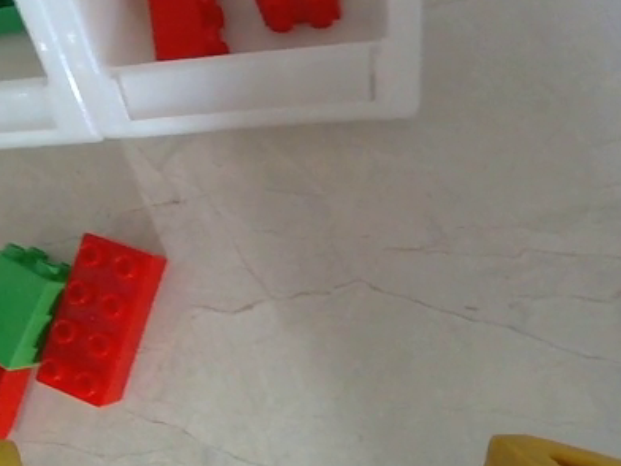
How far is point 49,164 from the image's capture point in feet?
0.886

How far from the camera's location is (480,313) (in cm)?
24.0

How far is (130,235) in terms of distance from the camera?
261mm

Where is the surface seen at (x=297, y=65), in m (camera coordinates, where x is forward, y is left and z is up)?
(0.214, 0.005, 0.057)

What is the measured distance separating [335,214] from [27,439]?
164 millimetres

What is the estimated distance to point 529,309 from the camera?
0.238 m

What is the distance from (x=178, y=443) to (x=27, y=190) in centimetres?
13.0

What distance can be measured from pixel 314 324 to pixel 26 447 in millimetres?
137

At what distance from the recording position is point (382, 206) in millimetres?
249

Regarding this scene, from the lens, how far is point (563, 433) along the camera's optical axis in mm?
232

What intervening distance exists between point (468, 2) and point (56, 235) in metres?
0.198

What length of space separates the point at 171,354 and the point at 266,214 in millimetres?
70

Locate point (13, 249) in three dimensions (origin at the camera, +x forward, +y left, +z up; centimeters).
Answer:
(23.9, 12.0, -0.7)

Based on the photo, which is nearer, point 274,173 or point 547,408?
point 547,408

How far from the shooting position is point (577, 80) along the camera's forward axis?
0.807ft

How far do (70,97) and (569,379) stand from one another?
0.208 m

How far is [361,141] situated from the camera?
25.3 cm

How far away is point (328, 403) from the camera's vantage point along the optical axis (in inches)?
9.57

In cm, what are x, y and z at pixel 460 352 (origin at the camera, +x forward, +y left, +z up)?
(24.0, -5.5, -4.5)
